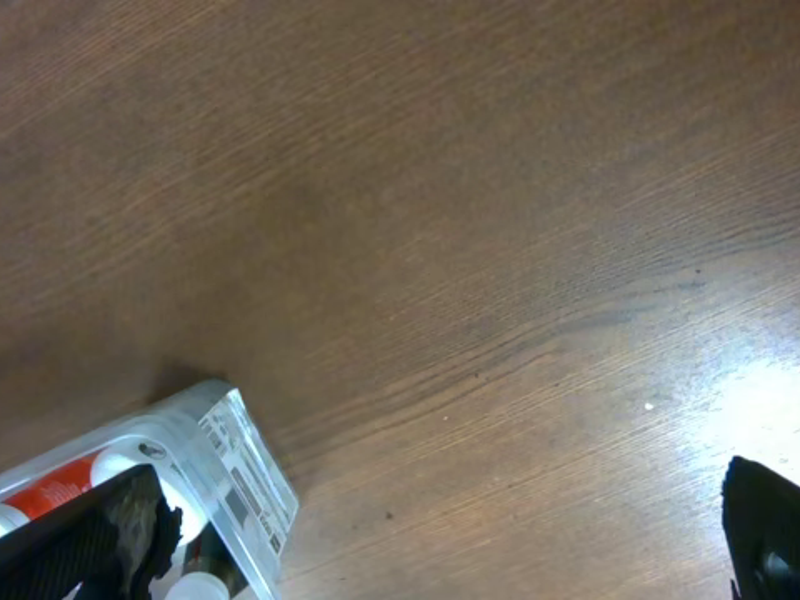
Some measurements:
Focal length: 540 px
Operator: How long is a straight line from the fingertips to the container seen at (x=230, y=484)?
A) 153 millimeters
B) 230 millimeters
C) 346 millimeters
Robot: B) 230 millimeters
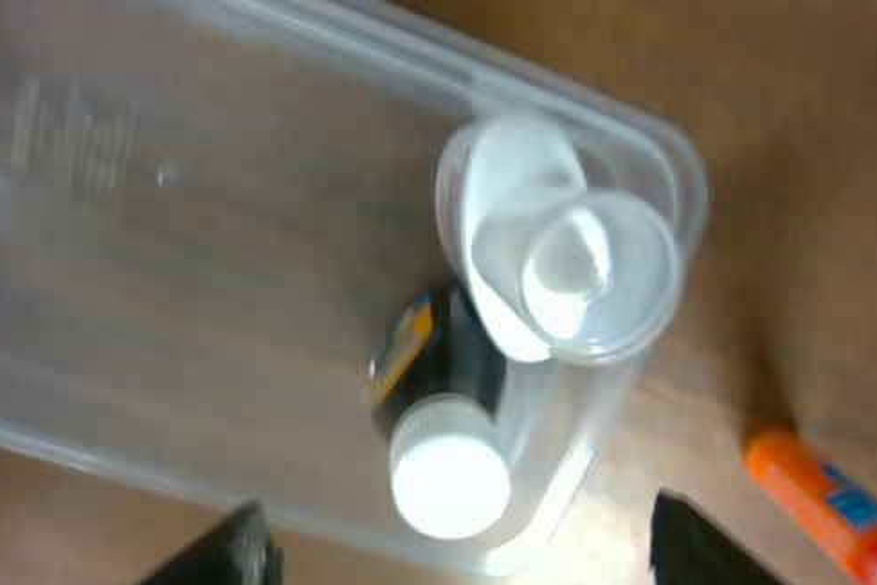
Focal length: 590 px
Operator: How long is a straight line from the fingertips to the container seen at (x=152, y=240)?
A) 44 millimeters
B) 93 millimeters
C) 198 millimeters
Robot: C) 198 millimeters
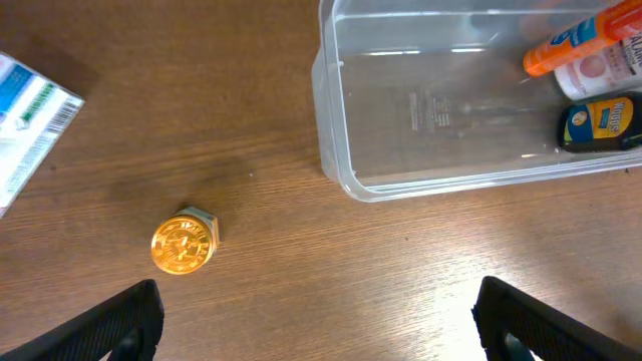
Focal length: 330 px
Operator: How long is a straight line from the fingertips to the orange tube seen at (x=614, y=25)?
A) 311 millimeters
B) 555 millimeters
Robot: A) 311 millimeters
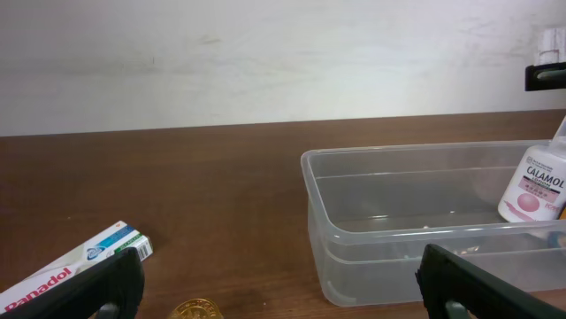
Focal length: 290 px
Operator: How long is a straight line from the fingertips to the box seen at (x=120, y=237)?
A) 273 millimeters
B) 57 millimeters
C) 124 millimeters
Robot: A) 273 millimeters
